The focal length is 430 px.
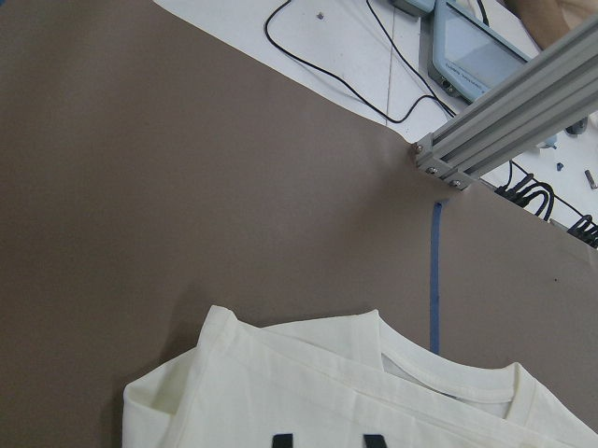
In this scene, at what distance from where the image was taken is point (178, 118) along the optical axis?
0.331 m

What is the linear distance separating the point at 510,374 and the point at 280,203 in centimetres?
26.9

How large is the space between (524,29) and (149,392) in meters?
1.193

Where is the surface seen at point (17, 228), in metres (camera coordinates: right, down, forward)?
(-0.162, 0.001, 0.248)

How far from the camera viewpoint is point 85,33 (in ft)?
1.046

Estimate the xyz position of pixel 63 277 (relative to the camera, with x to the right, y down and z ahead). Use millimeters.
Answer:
(-137, 30, 251)

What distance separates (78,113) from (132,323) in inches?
5.78

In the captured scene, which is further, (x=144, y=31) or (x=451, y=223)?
(x=451, y=223)

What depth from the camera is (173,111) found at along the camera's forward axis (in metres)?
0.331

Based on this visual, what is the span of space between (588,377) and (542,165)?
1.554ft

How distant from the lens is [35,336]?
9.17 inches

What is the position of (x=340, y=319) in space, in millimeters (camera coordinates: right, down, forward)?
(31, 71, 333)

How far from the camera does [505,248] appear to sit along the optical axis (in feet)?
1.558

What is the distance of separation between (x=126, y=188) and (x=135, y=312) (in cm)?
8.4

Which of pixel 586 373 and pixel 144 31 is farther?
pixel 586 373

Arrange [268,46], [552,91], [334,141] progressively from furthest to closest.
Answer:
[268,46] > [334,141] > [552,91]

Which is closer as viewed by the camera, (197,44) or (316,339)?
(316,339)

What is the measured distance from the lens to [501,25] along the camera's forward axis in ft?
3.274

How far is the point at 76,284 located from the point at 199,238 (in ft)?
0.269

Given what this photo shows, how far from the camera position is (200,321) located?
28.1cm

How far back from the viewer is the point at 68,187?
27.1 cm

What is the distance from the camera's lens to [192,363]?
267 mm

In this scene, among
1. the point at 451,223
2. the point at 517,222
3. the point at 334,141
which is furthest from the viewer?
the point at 517,222
